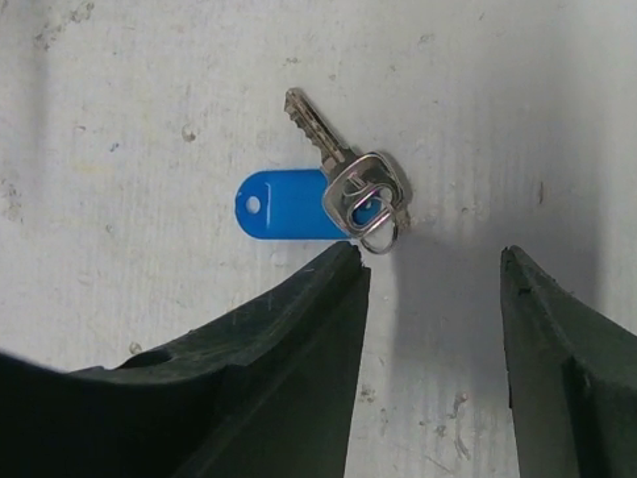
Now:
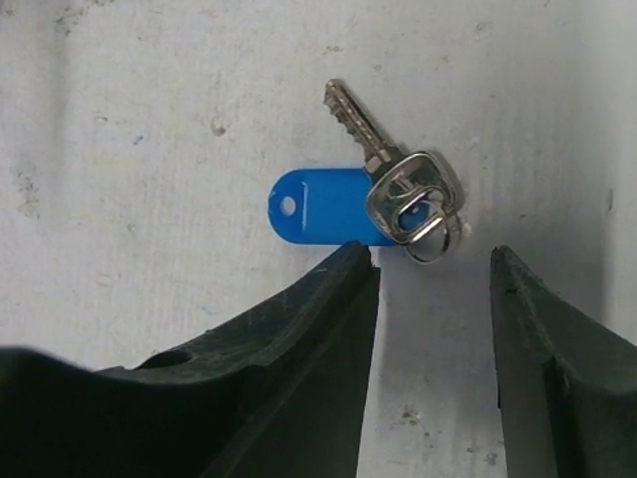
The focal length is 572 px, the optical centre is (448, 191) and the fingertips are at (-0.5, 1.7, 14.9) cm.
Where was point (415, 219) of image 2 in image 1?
[367, 214]
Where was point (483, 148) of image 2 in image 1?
[428, 148]
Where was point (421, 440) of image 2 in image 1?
[378, 416]
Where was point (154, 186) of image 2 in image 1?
[130, 189]
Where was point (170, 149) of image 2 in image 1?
[144, 155]
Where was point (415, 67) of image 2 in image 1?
[366, 76]
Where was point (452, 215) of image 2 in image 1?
[401, 210]
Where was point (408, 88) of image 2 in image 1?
[360, 96]
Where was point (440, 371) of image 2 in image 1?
[393, 353]
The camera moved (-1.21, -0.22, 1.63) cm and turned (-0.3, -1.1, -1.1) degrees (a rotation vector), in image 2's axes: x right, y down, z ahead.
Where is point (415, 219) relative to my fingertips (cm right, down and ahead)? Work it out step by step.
Match in image 1: (367, 214)
Lens distortion: small
Corrected for the turn = (367, 214) rotated by (0.3, 1.1, 1.1) degrees = (378, 209)
Parallax in x = 378 − 415 = -37 px
Pixels from centre = 378 − 448 = -70 px
Depth = (focal length × move right − pixels from centre × move ahead) / parallax = (572 × (-1.21) − (-70) × 1.63) / (-37) = (-692.12 − (-114.1)) / (-37) = -578.02 / (-37) = 15.6 cm
Right of the camera = (x − centre x) × depth / focal length = (415 − 448) × 15.6 / 572 = -0.9 cm
Down from the camera = (y − centre y) × depth / focal length = (219 − 191) × 15.6 / 572 = 0.8 cm
From the fingertips = (right, down, depth) − fingertips = (-0.9, 0.8, 15.6) − (-0.5, 1.7, 14.9) = (-0.4, -0.9, 0.7) cm
Between the fingers? maybe
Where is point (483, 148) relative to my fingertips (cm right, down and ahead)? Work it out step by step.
Match in image 1: (428, 148)
Lens distortion: small
Corrected for the turn = (428, 148) rotated by (0.3, 1.1, 1.1) degrees = (440, 145)
Parallax in x = 440 − 483 = -43 px
Pixels from centre = 440 − 448 = -8 px
Depth = (focal length × move right − pixels from centre × move ahead) / parallax = (572 × (-1.21) − (-8) × 1.63) / (-43) = (-692.12 − (-13.04)) / (-43) = -679.08 / (-43) = 15.8 cm
Right of the camera = (x − centre x) × depth / focal length = (483 − 448) × 15.8 / 572 = 1.0 cm
Down from the camera = (y − centre y) × depth / focal length = (148 − 191) × 15.8 / 572 = -1.2 cm
From the fingertips = (right, down, depth) − fingertips = (1.0, -1.2, 15.8) − (-0.5, 1.7, 14.9) = (1.5, -2.9, 0.9) cm
Between the fingers? no
